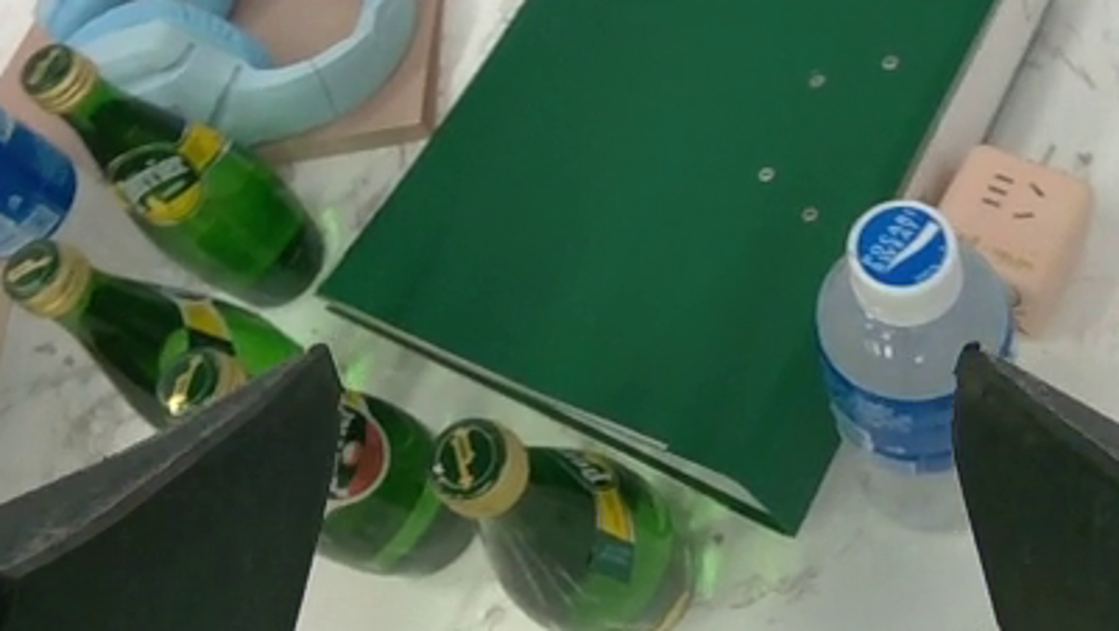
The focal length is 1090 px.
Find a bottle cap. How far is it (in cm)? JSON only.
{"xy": [905, 269], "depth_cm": 29.5}
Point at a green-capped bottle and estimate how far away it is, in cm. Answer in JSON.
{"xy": [205, 199], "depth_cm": 51.8}
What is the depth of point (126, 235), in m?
0.585
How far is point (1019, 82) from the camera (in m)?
0.549
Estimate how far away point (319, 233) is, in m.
0.601
